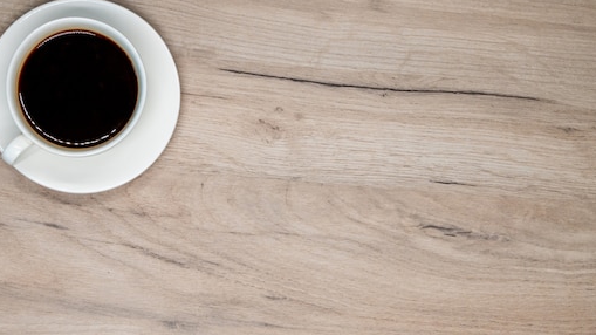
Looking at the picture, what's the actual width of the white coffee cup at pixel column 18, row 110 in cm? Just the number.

9.0

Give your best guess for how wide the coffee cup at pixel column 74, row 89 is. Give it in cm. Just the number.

9.2

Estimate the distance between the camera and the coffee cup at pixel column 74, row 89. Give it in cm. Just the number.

70.3

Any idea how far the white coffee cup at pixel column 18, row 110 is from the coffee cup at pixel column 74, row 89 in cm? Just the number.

3.9

